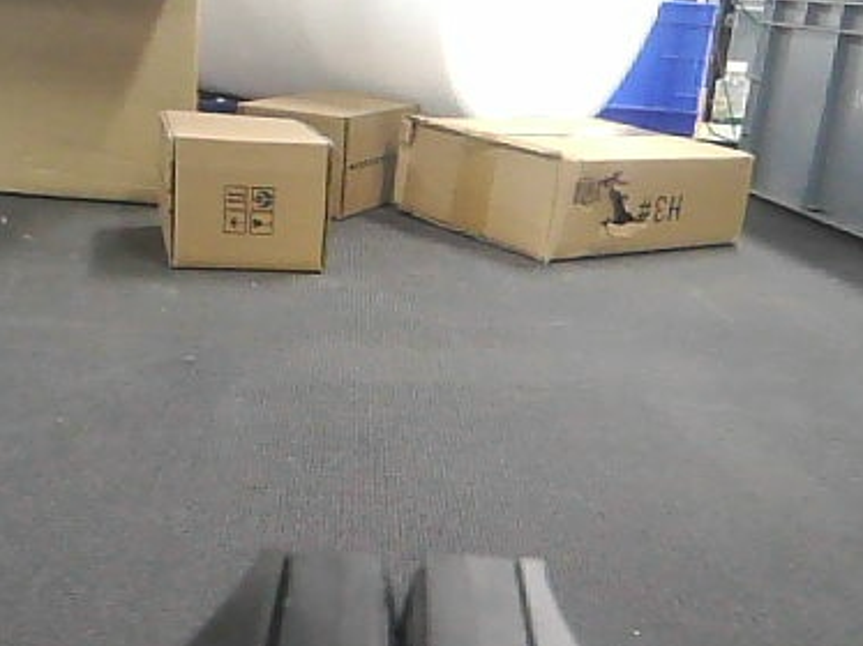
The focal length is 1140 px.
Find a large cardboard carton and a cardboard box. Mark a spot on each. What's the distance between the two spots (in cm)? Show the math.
Large cardboard carton: at (245, 181), depth: about 79.6 cm
Cardboard box: at (543, 188), depth: about 91.8 cm
Gap in the image plane: about 22.6 cm
Depth gap = 91.8 - 79.6 = 12.2 cm
Total distance = sqrt(gap in the image plane^2 + depth gap^2) = sqrt(22.6^2 + 12.2^2) = 25.7 cm
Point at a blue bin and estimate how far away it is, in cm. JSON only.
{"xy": [661, 88], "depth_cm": 156.0}
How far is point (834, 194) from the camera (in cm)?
113.2
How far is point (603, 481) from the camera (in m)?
0.526
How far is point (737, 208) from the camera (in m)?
1.029
